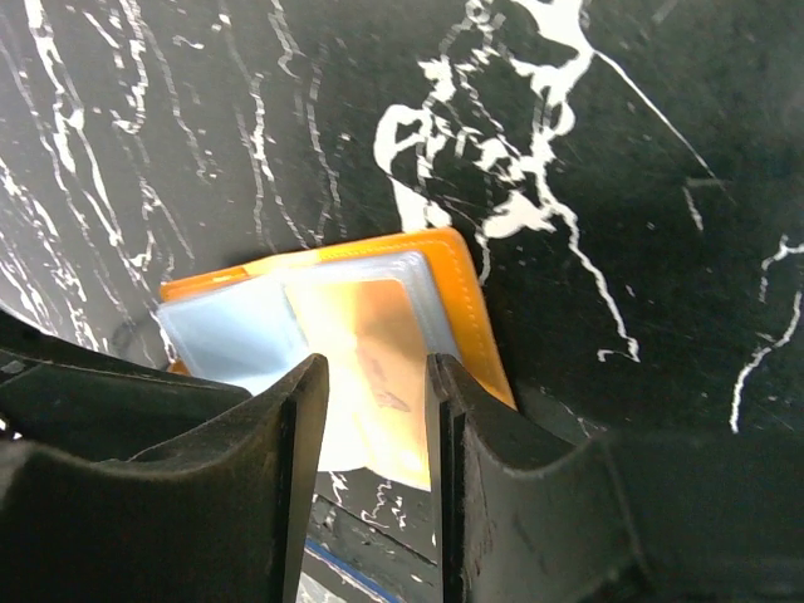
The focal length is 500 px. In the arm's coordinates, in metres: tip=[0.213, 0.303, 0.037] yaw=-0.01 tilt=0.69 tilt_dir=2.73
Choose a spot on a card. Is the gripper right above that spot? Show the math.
Card: at (372, 327)
Where the gripper would land: (399, 341)
Error right in the picture ~ -0.010 m
Error up in the picture ~ 0.001 m
Picture right, in the arm's axes = (cos(yaw), sin(yaw)) = (cos(-0.01), sin(-0.01)) = (1.000, -0.010)
Picture up, in the arm's axes = (-sin(yaw), cos(yaw)) = (0.010, 1.000)
Move = error right * picture right + error up * picture up = -0.010 * (1.000, -0.010) + 0.001 * (0.010, 1.000) = (-0.010, 0.001) m
Goal = tip + move = (0.213, 0.303) + (-0.010, 0.001) = (0.203, 0.304) m
Distance to move = sqrt((-0.010)**2 + 0.001**2) = 0.010 m
Lined up (within 0.02 m)? 0.010 < 0.02, so yes
